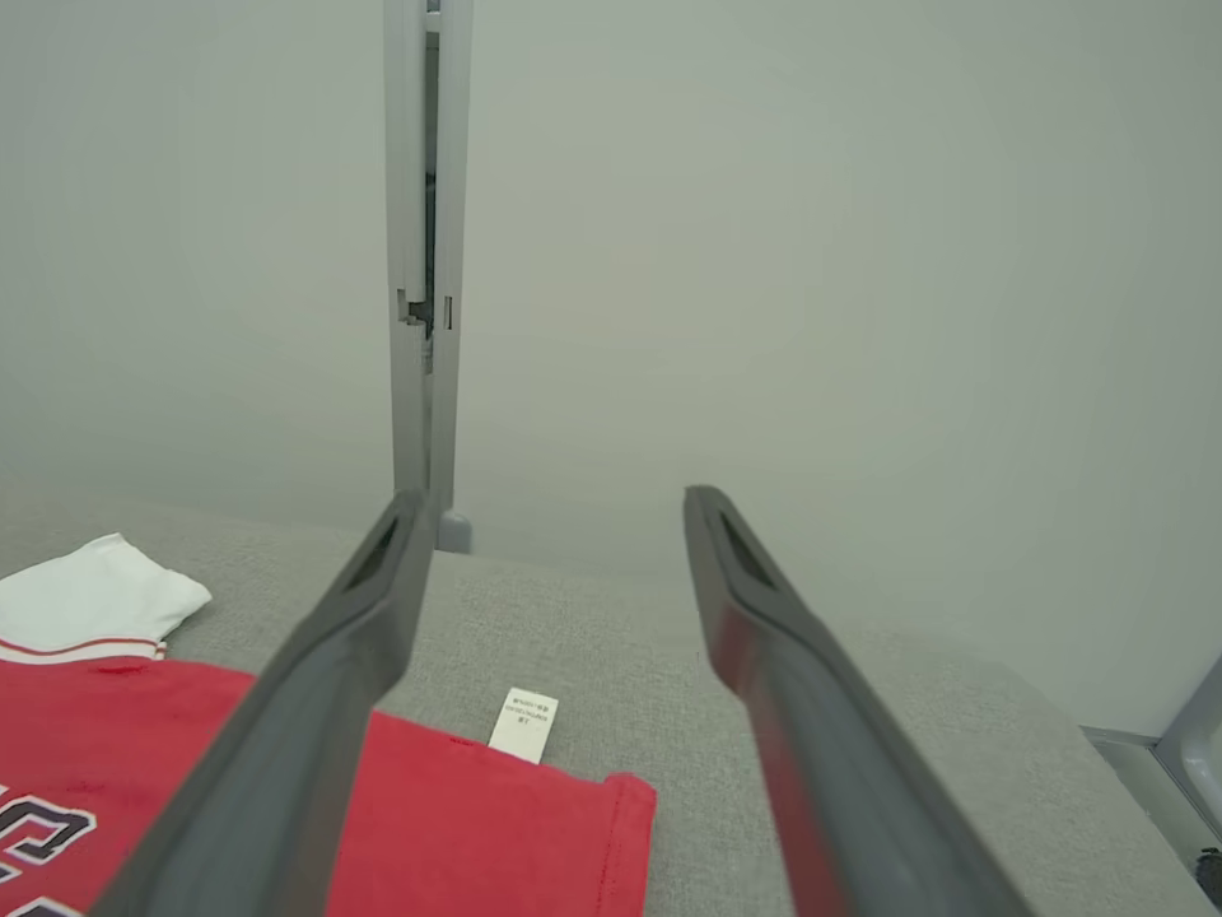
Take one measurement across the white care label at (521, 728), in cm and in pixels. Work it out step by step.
Actual size ~ 3.1 cm
Edge pixels: (513, 754), (534, 693)
Size in pixels = sqrt((534 - 513)**2 + (754 - 693)**2) = 65 px
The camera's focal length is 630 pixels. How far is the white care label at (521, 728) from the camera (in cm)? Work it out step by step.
Depth = focal length * actual size / size in pixels = 630 * 3.1 / 65 = 30.0 cm
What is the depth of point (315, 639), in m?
0.074
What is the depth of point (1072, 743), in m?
0.370
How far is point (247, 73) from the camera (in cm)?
61.5
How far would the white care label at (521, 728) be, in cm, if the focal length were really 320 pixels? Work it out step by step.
Depth = focal length * actual size / size in pixels = 320 * 3.1 / 65 = 15.3 cm
